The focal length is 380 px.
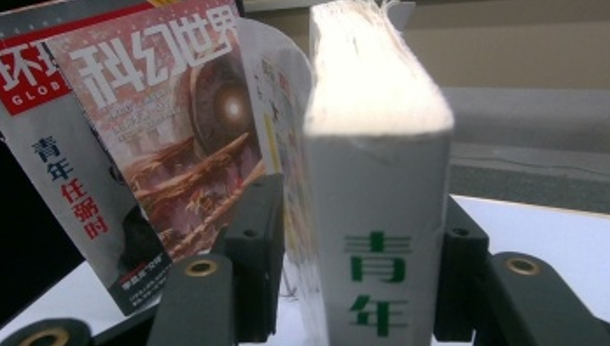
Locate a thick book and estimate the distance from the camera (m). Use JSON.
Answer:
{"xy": [376, 257], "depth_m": 0.063}

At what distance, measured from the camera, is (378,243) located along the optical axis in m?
0.062

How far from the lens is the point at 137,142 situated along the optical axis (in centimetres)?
29.3

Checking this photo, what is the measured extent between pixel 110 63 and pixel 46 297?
11.90 inches

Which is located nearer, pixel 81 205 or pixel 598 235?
pixel 81 205

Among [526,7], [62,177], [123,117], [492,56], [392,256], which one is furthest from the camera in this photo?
[492,56]

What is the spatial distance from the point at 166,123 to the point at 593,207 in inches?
59.05

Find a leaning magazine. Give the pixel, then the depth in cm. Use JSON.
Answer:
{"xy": [177, 133], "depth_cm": 31.7}

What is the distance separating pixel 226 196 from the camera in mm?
356

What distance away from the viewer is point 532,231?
1.260 feet

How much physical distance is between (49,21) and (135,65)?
0.077 metres

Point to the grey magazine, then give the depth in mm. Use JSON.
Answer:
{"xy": [39, 133], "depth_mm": 293}

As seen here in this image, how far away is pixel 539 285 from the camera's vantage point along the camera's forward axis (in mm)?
63

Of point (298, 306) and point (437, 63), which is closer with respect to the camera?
point (298, 306)

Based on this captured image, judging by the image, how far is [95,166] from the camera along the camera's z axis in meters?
0.331

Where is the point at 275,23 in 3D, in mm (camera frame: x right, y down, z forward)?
(-131, -660, 1690)

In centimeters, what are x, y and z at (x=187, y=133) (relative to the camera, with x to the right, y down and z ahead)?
(-10.0, -3.3, 32.5)

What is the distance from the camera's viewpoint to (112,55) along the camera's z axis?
0.277m

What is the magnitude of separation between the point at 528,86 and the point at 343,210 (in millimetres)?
1603

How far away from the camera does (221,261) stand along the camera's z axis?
71mm
